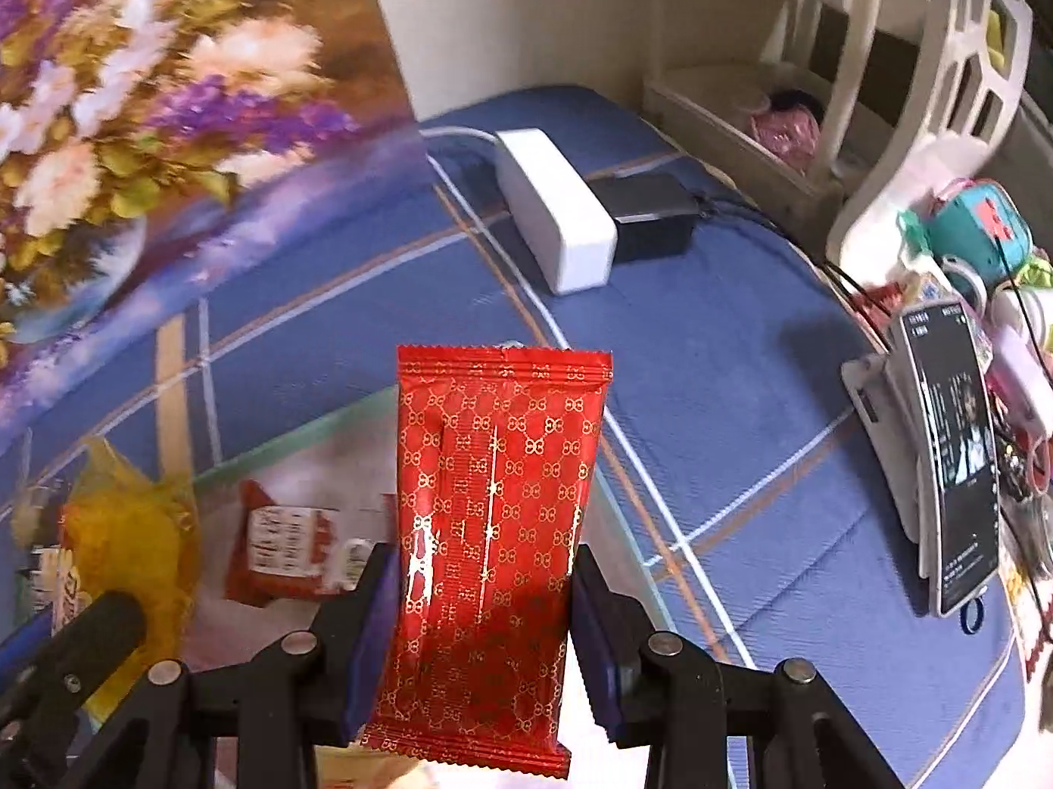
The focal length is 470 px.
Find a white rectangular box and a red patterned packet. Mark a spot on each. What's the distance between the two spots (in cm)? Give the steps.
White rectangular box: pixel (556, 209), depth ≈ 21.4 cm
Red patterned packet: pixel (494, 504), depth ≈ 11.3 cm
Offset across the image ≈ 13.5 cm
Depth offset = 21.4 − 11.3 = 10.1 cm
Total distance = √(offset across the image² + depth offset²) = √(13.5² + 10.1²) = 16.9 cm
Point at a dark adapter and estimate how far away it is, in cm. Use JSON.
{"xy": [649, 218], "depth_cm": 22.2}
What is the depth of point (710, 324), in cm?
23.1
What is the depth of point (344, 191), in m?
0.28
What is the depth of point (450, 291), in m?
0.26
